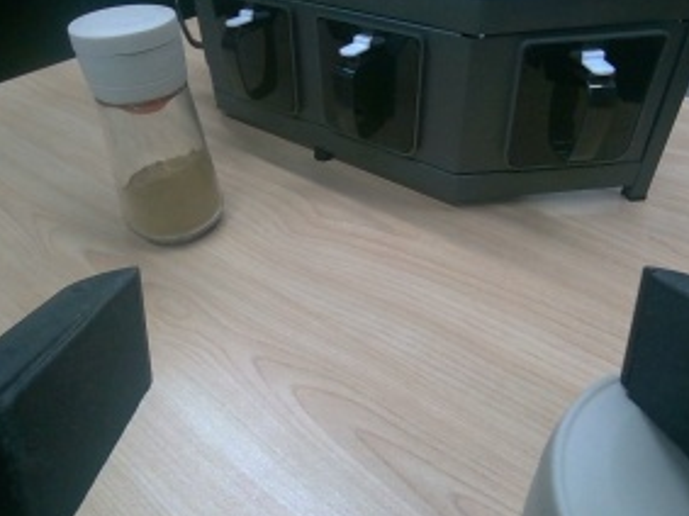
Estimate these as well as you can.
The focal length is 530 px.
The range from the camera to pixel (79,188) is 40.7 centimetres.
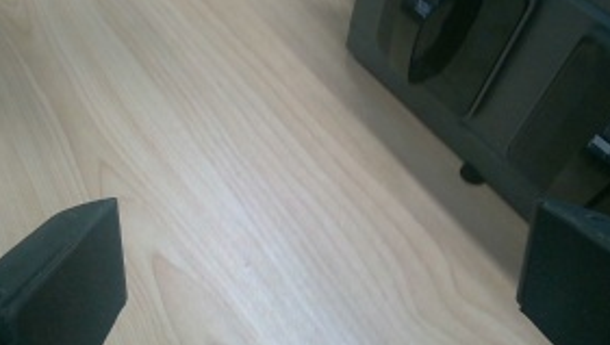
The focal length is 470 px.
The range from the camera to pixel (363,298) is 25.2 centimetres.
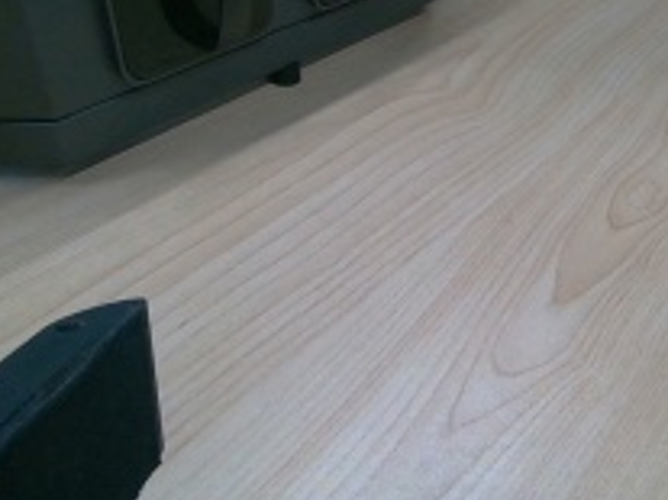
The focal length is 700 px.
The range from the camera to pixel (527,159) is 33.7 centimetres.
